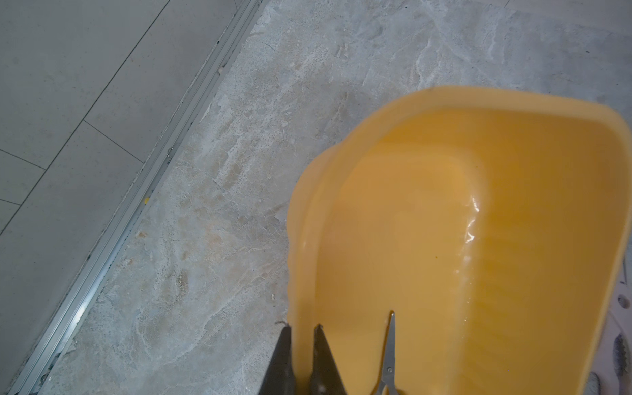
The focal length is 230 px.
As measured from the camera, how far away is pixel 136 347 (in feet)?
0.66

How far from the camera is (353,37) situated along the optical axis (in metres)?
0.32

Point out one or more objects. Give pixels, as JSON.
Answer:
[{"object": "box", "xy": [480, 100]}]

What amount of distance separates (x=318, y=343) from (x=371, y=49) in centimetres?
34.0

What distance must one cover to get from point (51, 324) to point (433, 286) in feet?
1.26

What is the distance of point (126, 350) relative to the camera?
0.652 feet

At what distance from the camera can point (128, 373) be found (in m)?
0.19

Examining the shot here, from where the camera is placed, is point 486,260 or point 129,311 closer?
point 486,260

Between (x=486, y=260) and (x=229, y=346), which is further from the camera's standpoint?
(x=229, y=346)

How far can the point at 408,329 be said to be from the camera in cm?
17.0

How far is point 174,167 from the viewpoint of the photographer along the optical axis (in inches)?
10.20

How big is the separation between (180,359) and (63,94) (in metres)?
0.26

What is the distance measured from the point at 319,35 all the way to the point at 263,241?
27.7cm

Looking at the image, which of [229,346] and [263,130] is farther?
[263,130]

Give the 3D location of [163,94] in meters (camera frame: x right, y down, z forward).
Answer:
(-0.212, -0.134, 0.309)

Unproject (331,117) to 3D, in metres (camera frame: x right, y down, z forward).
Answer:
(0.018, -0.091, 0.281)

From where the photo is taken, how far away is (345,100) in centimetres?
28.9

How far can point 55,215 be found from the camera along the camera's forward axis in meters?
0.23
